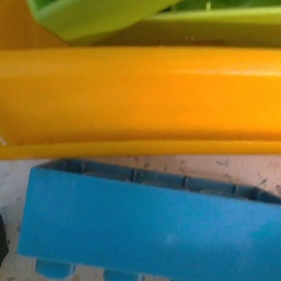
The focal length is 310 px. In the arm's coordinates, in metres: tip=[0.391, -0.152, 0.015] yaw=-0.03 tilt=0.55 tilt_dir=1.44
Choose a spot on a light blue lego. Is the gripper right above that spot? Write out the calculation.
Light blue lego: pixel (162, 232)
Spot straight below the gripper: (143, 230)
Offset right in the image: about 0.003 m
Offset up in the image: about 0.007 m
Image right, in the arm's axes = (cos(yaw), sin(yaw)) = (cos(-0.03), sin(-0.03)) = (1.000, -0.030)
Image up, in the arm's axes = (-sin(yaw), cos(yaw)) = (0.030, 1.000)
Move = offset right * image right + offset up * image up = 0.003 * (1.000, -0.030) + 0.007 * (0.030, 1.000) = (0.003, 0.007) m
New position = tip + move = (0.391, -0.152) + (0.003, 0.007) = (0.394, -0.145) m
Length of the move = sqrt(0.003^2 + 0.007^2) = 0.008 m
Lined up (within 0.02 m)? 0.008 < 0.02, so yes
